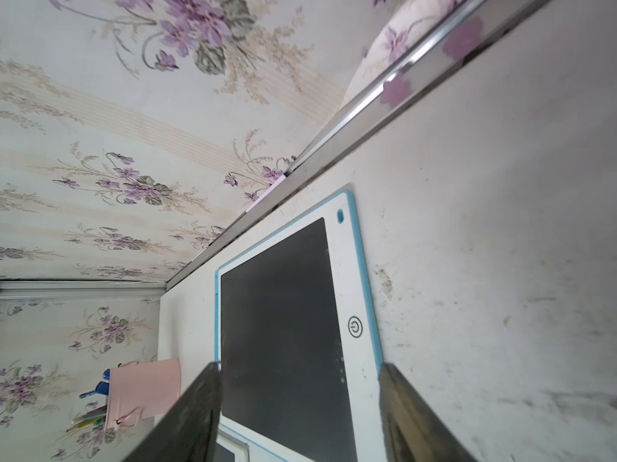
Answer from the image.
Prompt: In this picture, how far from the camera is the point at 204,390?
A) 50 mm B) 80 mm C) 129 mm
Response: B)

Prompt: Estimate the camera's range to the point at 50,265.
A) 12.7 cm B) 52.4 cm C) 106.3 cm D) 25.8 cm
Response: B)

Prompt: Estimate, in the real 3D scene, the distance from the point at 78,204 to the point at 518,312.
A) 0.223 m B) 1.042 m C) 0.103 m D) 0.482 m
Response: D)

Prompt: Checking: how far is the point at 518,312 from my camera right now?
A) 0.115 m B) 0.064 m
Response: A)

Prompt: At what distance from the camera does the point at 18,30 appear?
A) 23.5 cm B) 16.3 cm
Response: B)

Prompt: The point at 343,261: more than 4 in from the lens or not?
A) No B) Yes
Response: B)

